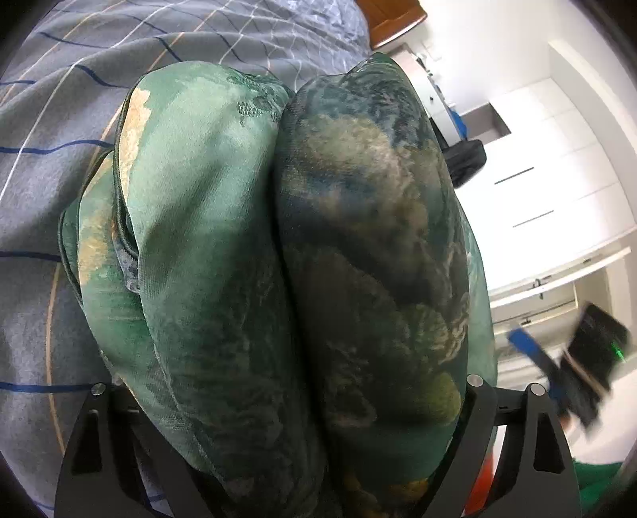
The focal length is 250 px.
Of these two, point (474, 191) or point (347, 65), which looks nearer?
point (347, 65)

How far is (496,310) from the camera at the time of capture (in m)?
1.76

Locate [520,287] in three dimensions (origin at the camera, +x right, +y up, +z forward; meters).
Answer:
(1.835, -0.191, 1.642)

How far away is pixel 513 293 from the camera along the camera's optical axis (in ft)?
5.53

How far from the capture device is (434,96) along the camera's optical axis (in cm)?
127.6

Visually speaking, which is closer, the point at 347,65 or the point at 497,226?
the point at 347,65

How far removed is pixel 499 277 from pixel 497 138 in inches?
57.97

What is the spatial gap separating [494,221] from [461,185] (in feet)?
1.61

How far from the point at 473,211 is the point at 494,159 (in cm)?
63.5

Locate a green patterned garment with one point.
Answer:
[279,259]

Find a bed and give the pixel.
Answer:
[48,191]

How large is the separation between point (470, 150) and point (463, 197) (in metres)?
0.62

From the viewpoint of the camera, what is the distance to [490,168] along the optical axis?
1.88m

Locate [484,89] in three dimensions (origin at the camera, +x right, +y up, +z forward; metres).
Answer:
(1.709, 1.791, 1.558)

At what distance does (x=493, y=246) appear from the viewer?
1.87 m

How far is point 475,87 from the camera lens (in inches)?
60.89

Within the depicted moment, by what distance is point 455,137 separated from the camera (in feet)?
5.52

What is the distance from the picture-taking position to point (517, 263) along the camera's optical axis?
1689 millimetres
